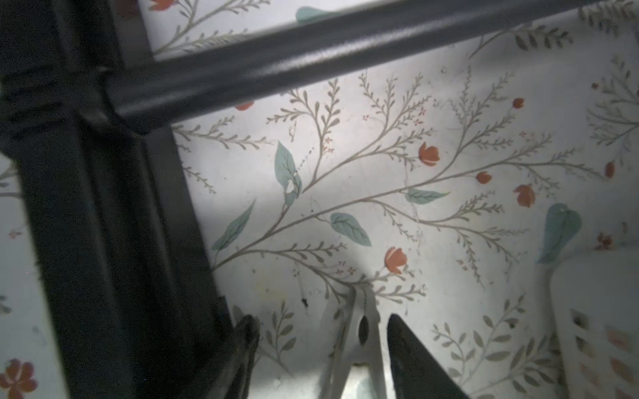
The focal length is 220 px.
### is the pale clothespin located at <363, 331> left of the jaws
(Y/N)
N.

